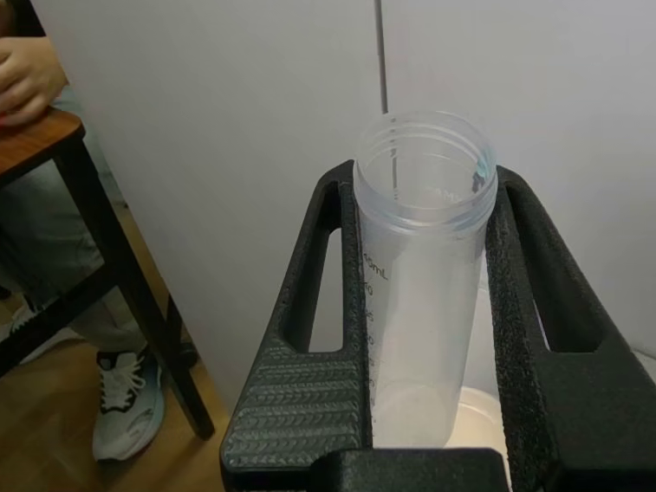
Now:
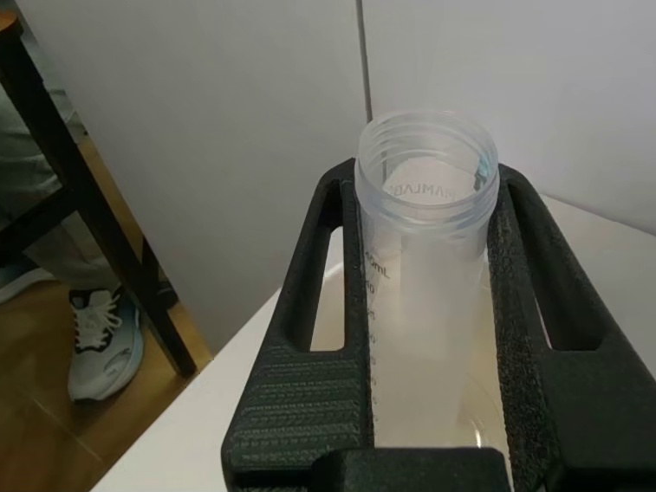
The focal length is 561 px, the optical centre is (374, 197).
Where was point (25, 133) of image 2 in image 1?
[75, 214]
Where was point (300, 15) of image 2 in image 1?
[336, 151]
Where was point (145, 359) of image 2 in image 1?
[166, 418]
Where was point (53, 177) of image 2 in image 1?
[96, 252]
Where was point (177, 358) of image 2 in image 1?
[196, 418]
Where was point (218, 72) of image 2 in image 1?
[260, 183]
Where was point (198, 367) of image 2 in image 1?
[216, 429]
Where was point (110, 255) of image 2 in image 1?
[140, 319]
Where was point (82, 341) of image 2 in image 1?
[108, 402]
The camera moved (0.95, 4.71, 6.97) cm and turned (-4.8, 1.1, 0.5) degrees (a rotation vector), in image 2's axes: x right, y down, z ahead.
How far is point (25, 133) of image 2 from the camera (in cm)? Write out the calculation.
Same point in image 1: (75, 214)
Lens distortion: small
With the camera's turn undone = (75, 214) rotated by (4.8, -1.1, -0.5) degrees = (61, 170)
Disparity in y = 170 - 133 = 37 px
Pixels from centre = 170 - 197 = -27 px
Depth = (focal length · move down - pixels from centre · move ahead) / disparity = (561 · 4.71 - (-27) · 6.97) / 37 = (2642.31 - (-188.19)) / 37 = 2830.5 / 37 = 76.5 cm
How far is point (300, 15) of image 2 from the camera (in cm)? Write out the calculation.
Same point in image 1: (336, 151)
Lens distortion: small
With the camera's turn undone = (336, 151) rotated by (4.8, -1.1, -0.5) degrees = (324, 104)
Disparity in y = 104 - 15 = 89 px
Pixels from centre = 104 - 197 = -93 px
Depth = (focal length · move down - pixels from centre · move ahead) / disparity = (561 · 4.71 - (-93) · 6.97) / 89 = (2642.31 - (-648.21)) / 89 = 3290.52 / 89 = 37.0 cm
